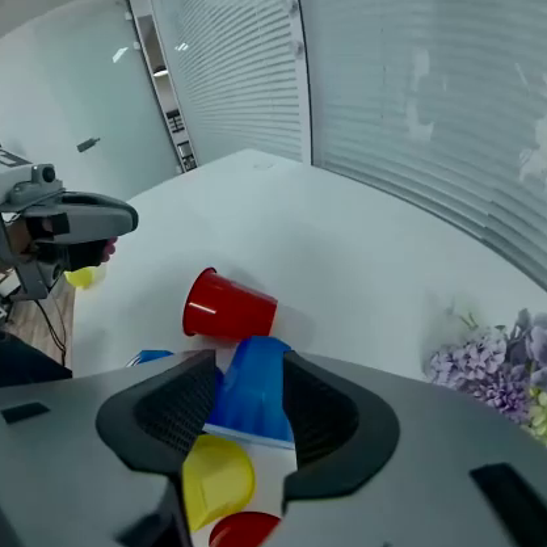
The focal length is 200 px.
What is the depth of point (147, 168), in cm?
186.7
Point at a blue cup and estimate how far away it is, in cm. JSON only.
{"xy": [251, 404], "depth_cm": 10.8}
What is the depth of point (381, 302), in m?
0.199
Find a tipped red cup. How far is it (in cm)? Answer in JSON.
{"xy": [226, 307], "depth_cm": 16.7}
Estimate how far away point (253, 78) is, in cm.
47.9
